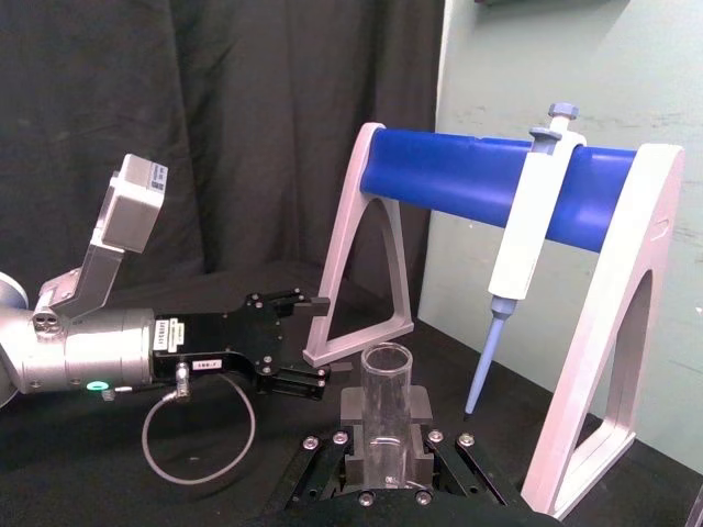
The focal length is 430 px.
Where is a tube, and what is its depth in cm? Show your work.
Pixel: (387, 361)
Endpoints: (363, 415), (410, 415)
Size in the image = 410 - 363 = 47 px
Real size ~ 1.5 cm
Depth = focal length * real size / size in the image = 430 * 1.5 / 47 = 13.7 cm
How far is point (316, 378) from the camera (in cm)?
34.4
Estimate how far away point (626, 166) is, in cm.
28.1
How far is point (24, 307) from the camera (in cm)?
32.6
